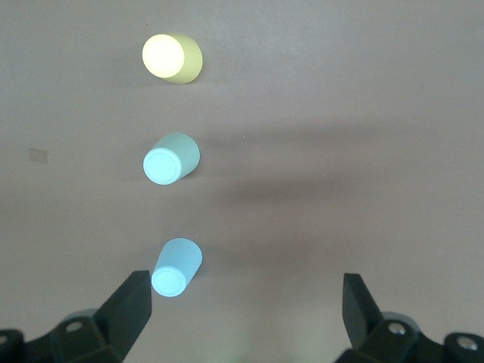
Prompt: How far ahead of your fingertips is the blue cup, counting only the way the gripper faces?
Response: around 34.0 cm

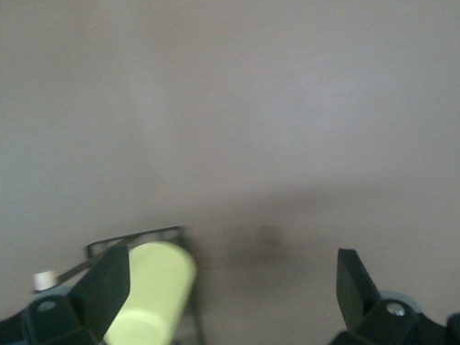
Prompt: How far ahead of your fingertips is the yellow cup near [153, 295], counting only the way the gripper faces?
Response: around 14.1 cm

